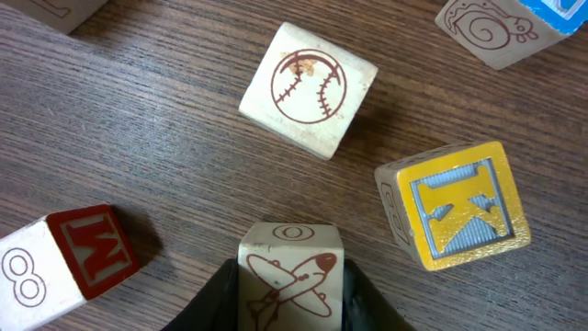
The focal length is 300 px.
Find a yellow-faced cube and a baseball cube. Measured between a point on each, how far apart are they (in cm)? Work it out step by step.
Yellow-faced cube: at (456, 202), depth ≈ 8.0 cm
Baseball cube: at (309, 87), depth ≈ 8.2 cm
Gap in the image plane ≈ 5.1 cm
Depth gap = 8.2 − 8.0 = 0.2 cm
Total distance = √(gap in the image plane² + depth gap²) = √(5.1² + 0.2²) = 5.1 cm
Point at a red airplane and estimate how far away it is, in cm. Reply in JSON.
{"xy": [293, 275], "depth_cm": 8.3}
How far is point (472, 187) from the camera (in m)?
0.080
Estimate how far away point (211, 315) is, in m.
0.062
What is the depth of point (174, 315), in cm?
11.9
